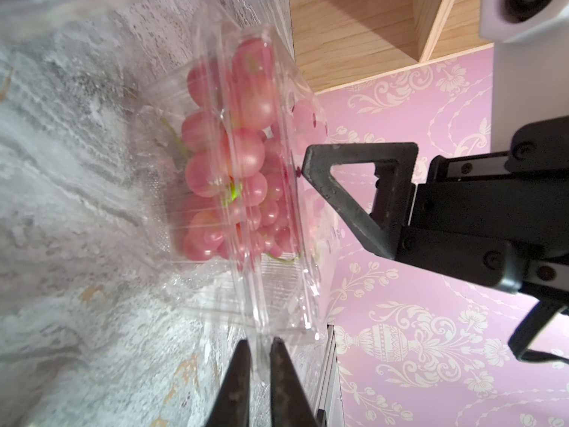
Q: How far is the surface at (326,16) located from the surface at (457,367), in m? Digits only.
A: 0.694
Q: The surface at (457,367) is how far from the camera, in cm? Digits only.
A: 56.0
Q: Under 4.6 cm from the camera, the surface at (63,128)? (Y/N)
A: N
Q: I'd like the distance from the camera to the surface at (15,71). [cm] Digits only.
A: 7.1
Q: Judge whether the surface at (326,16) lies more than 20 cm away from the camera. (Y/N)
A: Y
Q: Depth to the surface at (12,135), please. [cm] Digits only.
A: 7.0
